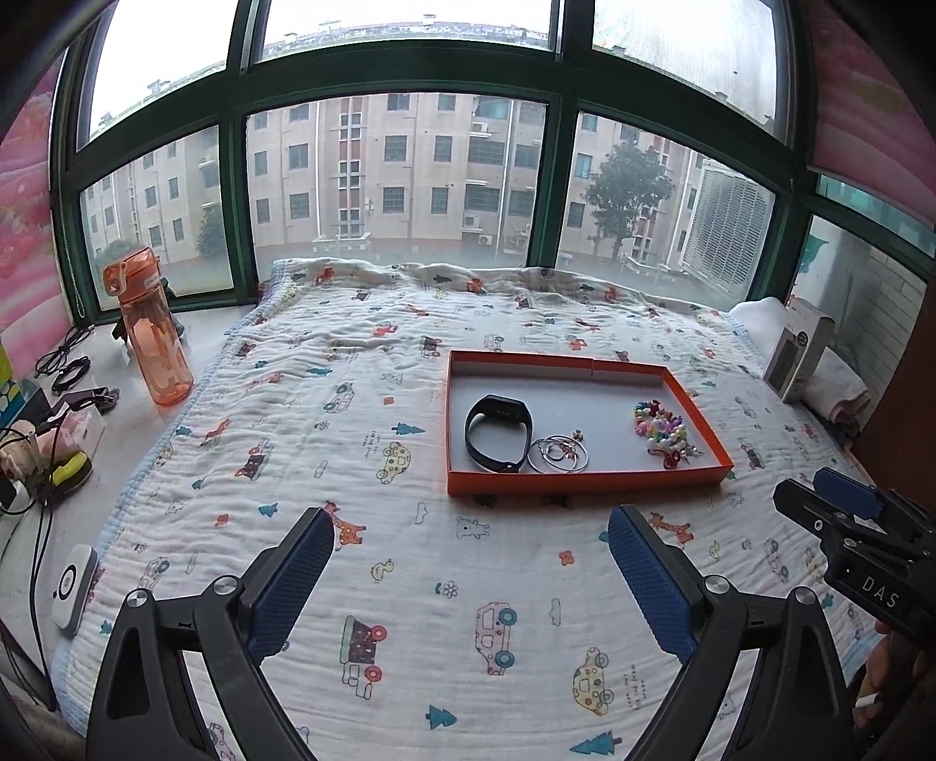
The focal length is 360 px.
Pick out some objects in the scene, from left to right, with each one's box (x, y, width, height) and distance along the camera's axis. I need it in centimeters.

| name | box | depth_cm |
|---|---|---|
| white patterned blanket | [53, 259, 822, 502] | 20.8 |
| orange shallow box | [445, 350, 289, 145] | 42.0 |
| black fitness band | [464, 395, 69, 78] | 36.7 |
| silver bracelet | [526, 434, 63, 41] | 34.7 |
| colorful bead bracelet | [634, 399, 67, 70] | 36.5 |

